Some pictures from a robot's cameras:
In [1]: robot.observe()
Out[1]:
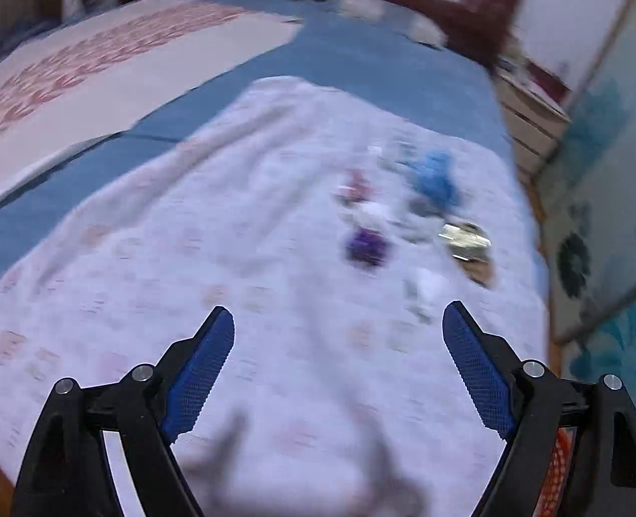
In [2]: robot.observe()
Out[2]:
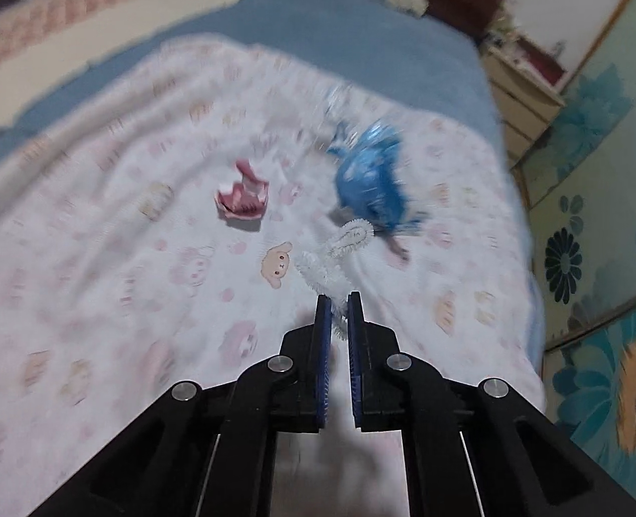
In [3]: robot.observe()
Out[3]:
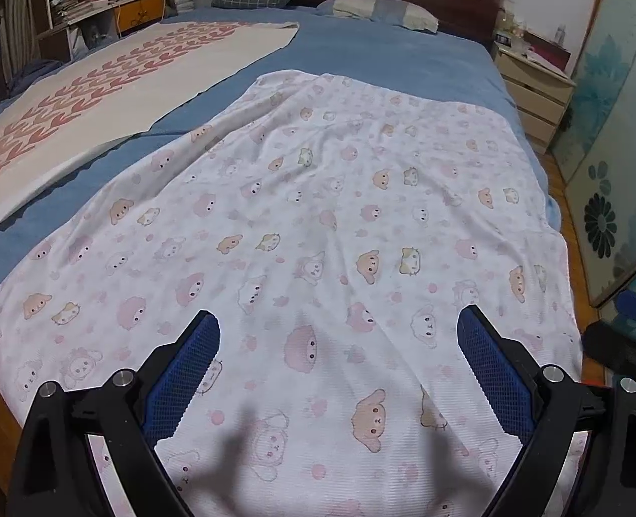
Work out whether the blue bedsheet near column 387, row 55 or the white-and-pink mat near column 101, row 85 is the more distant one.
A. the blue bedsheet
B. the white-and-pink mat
A.
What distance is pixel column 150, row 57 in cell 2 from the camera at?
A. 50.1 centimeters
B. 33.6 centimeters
B.
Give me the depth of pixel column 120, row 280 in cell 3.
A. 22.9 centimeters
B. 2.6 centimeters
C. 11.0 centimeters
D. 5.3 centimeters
A.
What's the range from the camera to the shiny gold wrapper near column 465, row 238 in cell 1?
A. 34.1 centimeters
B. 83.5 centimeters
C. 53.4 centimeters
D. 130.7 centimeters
A.
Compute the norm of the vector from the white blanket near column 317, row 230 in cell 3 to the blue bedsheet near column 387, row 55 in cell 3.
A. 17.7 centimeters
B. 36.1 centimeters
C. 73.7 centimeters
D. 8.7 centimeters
C.
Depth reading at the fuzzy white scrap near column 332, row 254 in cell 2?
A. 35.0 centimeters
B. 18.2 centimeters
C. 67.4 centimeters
B.
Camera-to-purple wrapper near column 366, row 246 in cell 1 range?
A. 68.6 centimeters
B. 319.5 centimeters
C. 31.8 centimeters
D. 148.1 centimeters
C.
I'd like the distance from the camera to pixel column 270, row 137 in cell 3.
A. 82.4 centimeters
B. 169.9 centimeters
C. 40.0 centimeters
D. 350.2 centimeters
C.
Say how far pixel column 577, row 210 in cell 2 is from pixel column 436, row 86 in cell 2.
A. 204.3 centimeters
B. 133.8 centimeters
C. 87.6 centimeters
C.
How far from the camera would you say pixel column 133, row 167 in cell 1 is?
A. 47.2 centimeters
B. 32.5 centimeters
B.
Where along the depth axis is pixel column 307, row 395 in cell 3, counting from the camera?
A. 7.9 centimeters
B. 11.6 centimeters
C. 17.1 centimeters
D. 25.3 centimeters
C.
